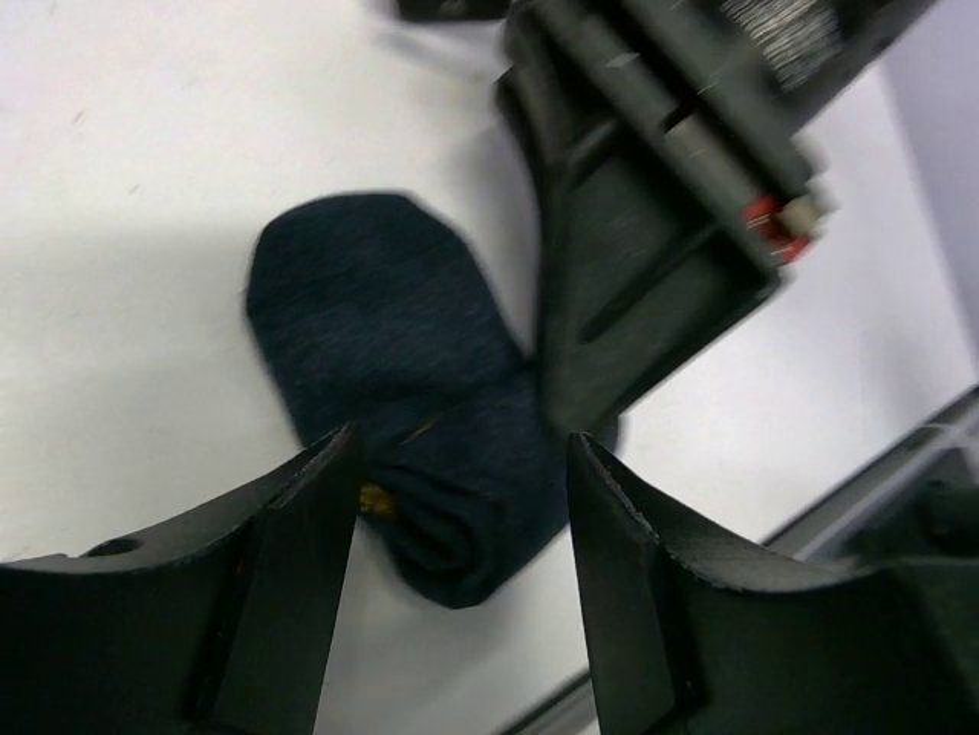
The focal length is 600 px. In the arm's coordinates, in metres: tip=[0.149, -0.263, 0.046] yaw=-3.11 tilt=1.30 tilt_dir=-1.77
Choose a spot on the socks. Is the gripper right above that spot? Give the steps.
Socks: pixel (413, 414)
Where the gripper would land: (441, 448)
Offset right in the picture ≈ -0.004 m
Offset up in the picture ≈ 0.011 m
Picture right, in the arm's axes = (cos(yaw), sin(yaw)) = (cos(-3.11), sin(-3.11)) = (-1.000, -0.032)
Picture up, in the arm's axes = (-sin(yaw), cos(yaw)) = (0.032, -1.000)
Move = offset right · picture right + offset up · picture up = -0.004 · (-1.000, -0.032) + 0.011 · (0.032, -1.000) = (0.004, -0.011) m
Goal = tip + move = (0.149, -0.263) + (0.004, -0.011) = (0.153, -0.274) m
Distance to move = √(0.004² + (-0.011)²) = 0.012 m
Lined up (within 0.02 m)? 0.012 < 0.02, so yes
